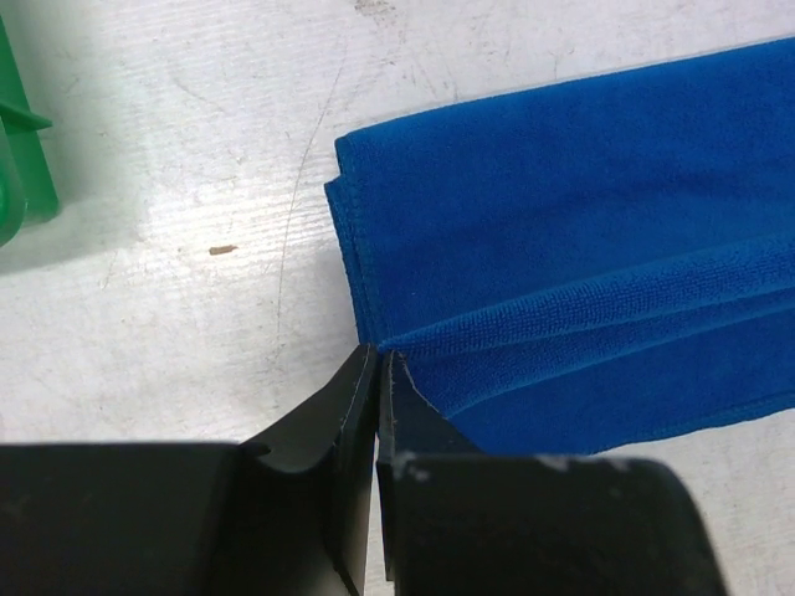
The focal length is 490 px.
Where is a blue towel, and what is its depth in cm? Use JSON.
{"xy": [569, 251], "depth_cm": 22.9}
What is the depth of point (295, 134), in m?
0.220
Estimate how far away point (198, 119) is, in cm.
21.5
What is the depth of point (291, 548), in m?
0.050
